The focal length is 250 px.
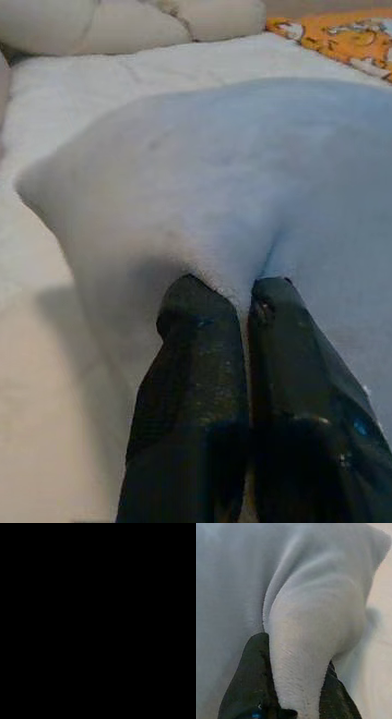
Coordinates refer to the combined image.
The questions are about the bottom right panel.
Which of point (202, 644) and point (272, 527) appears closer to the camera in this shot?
point (202, 644)

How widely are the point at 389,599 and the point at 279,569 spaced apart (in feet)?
1.110

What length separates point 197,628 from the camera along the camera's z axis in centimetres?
9.6

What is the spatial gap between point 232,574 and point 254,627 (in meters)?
0.028

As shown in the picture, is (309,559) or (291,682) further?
(309,559)

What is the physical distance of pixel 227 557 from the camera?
0.116m

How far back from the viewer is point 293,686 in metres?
0.061

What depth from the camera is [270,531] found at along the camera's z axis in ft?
0.400

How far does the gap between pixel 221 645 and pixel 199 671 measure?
1.4 cm

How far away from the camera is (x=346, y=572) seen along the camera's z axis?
11.7 centimetres

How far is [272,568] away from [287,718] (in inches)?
2.92

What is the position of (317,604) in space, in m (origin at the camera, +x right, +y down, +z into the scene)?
(0.008, -0.006, 0.088)

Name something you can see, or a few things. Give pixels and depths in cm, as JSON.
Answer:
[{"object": "pillow", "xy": [302, 634], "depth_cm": 7.1}]

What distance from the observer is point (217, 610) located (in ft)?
0.340

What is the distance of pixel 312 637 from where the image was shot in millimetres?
72

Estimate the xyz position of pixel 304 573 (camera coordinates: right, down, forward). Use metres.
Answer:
(0.004, -0.019, 0.106)

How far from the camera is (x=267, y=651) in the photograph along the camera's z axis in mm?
70
